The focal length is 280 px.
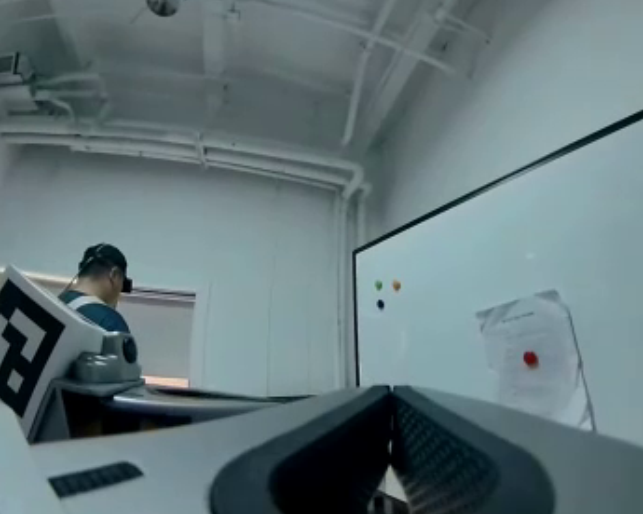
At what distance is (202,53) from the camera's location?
1984mm

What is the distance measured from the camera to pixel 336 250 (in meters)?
2.352

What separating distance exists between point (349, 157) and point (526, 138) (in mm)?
1600

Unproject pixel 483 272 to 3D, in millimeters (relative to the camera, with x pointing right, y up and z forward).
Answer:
(381, -39, 590)

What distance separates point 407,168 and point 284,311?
1406mm

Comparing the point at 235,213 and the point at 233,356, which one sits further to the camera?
the point at 235,213

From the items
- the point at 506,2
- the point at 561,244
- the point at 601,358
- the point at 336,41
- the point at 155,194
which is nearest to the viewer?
the point at 601,358

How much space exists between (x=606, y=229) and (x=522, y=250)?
183 millimetres

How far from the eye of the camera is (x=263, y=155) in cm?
213.0

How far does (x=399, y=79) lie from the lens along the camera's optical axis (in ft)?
6.077

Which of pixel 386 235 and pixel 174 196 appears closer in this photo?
pixel 386 235

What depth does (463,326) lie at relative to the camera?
615 mm

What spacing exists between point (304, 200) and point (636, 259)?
2.297m

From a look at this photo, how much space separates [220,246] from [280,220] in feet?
1.666

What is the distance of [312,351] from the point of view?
2037mm

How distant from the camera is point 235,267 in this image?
210.1 cm

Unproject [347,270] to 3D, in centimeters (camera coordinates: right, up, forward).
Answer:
(20.9, -11.4, 228.5)

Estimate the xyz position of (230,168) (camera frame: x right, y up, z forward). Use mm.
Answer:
(-739, 693, 2206)

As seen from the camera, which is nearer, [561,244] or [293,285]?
[561,244]

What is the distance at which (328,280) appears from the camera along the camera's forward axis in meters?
2.249

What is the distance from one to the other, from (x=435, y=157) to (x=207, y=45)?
1866 millimetres

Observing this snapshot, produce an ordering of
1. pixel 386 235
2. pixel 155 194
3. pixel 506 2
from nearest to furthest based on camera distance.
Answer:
pixel 386 235 < pixel 506 2 < pixel 155 194

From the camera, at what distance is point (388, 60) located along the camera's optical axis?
189.0cm
